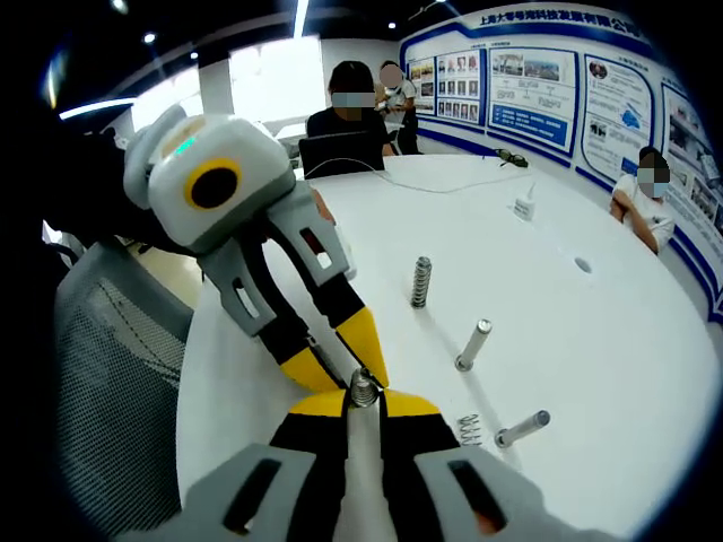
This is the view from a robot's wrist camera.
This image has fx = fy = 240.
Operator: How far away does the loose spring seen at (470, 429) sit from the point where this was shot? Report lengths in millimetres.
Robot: 144 mm
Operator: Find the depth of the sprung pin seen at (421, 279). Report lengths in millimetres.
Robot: 219 mm
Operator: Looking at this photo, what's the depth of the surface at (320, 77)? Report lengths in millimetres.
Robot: 3021 mm
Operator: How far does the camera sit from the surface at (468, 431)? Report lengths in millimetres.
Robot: 143 mm
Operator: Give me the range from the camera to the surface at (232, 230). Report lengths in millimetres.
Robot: 121 mm
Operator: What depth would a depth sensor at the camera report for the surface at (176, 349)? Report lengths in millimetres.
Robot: 219 mm
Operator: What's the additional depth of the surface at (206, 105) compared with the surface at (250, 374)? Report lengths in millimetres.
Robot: 2464 mm
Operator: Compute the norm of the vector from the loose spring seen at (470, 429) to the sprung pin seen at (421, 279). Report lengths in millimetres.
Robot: 141 mm
